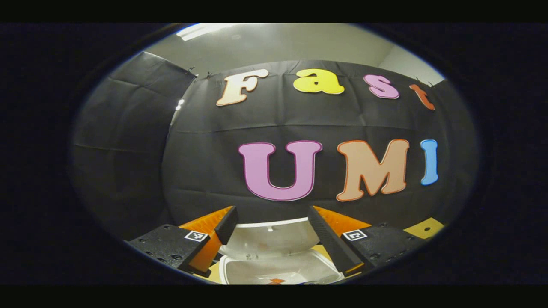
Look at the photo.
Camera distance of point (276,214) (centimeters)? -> Relative to the camera, point (276,214) sits at a depth of 49.3 centimeters.
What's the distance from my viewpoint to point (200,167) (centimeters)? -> Point (200,167) appears at a camera distance of 54.7 centimeters.
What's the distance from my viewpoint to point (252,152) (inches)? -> Point (252,152) appears at a camera distance of 20.1 inches.
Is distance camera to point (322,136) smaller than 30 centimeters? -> No
